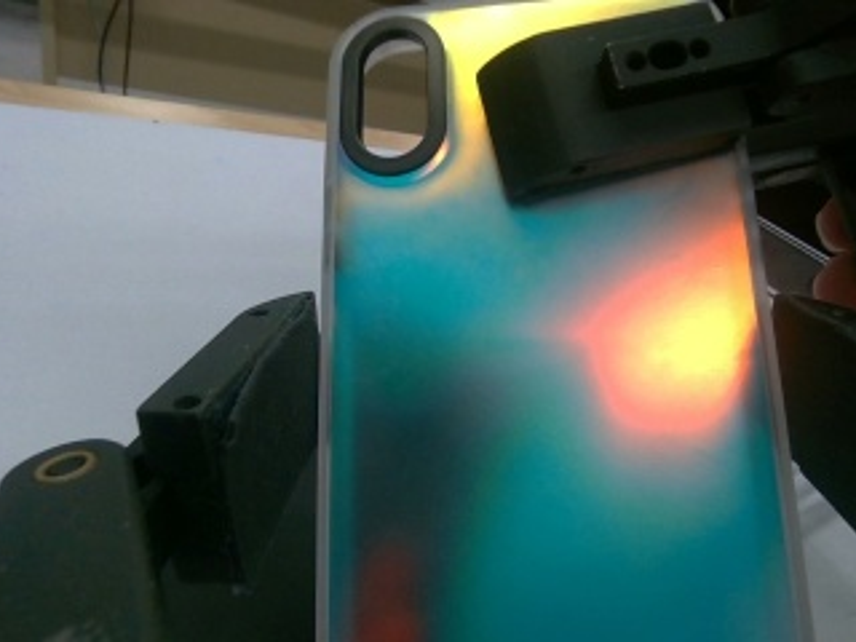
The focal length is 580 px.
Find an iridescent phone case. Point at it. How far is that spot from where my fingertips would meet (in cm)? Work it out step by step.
Where the fingertips would meet: pixel (533, 331), depth ≈ 11.2 cm
Iridescent phone case: pixel (557, 506), depth ≈ 8.1 cm
Forward = object depth - fingertip depth = 8.1 - 11.2 = -3.1 cm
Right of the fingertips ≈ 0.1 cm
Down from the fingertips ≈ 2.4 cm
Distance = √(forward² + right² + down²) = √((-3.1)² + 0.1² + 2.4²) = 3.9 cm
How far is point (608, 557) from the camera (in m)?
0.079
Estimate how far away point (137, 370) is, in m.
0.186
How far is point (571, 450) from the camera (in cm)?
8.2
